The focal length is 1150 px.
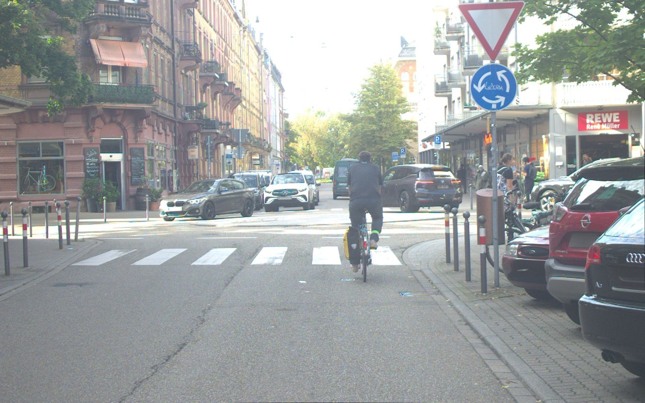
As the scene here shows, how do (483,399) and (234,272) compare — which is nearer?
(483,399)

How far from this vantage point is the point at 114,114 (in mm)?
48706

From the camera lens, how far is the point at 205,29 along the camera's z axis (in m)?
70.0

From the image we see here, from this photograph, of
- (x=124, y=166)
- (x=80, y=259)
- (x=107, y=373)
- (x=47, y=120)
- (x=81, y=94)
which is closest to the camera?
(x=107, y=373)

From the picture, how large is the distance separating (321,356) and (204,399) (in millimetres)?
1987

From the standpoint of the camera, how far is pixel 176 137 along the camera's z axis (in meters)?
57.5

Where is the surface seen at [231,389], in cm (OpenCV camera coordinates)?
(-64, 137, 822)

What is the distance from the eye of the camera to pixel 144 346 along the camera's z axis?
34.0ft

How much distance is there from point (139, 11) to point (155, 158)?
6.33 m

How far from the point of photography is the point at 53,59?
4376 cm

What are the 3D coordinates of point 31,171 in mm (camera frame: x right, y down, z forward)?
(-12117, -1075, 48261)

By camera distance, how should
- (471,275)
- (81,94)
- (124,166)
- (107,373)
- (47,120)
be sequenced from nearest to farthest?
(107,373), (471,275), (81,94), (47,120), (124,166)

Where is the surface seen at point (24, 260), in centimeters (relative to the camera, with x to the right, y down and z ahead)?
(-519, 110, 2022)

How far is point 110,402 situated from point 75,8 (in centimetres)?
3603

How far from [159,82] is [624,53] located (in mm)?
36210

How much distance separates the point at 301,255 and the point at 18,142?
2994 cm

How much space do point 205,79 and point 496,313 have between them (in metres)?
58.6

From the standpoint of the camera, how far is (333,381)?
8.59 meters

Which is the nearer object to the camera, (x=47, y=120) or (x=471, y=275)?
(x=471, y=275)

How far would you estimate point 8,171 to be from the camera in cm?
4804

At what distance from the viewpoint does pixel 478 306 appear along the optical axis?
13310mm

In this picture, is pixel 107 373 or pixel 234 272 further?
pixel 234 272

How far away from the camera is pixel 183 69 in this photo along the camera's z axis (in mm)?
60537
